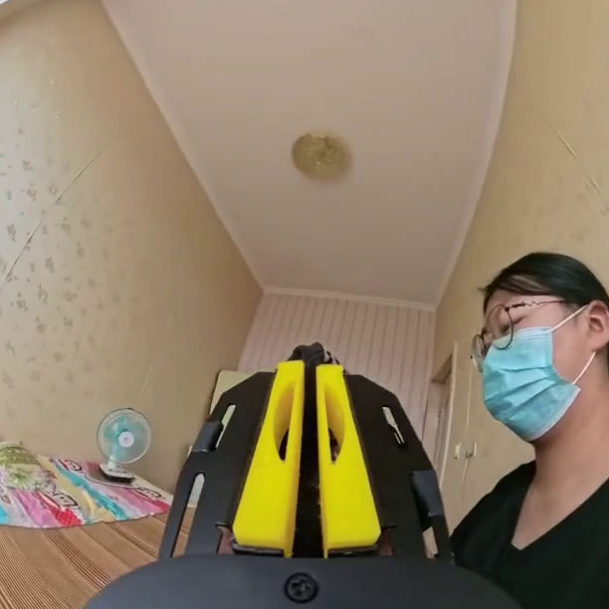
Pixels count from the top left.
I'm trying to figure out if the surface at (146, 476) or the surface at (99, 572) is closer to the camera. Which?
the surface at (99, 572)

Work out how far the surface at (84, 217) is from the camera's viewpoint.
roughly 1.42 meters

Say the depth of the surface at (146, 208).
roughly 1.88 meters

Is the surface at (156, 224) located more distant from the camera compared to the surface at (207, 206)? Write 1 for yes and 0 for no.
0

